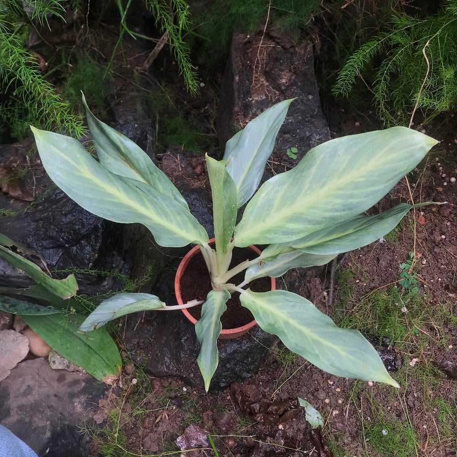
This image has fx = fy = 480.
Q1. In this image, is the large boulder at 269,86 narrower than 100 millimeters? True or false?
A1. False

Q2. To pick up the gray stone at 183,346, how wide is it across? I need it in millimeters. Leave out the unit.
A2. 181

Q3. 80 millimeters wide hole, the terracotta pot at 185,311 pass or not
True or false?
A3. False

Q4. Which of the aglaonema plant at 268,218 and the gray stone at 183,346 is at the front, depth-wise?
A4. aglaonema plant

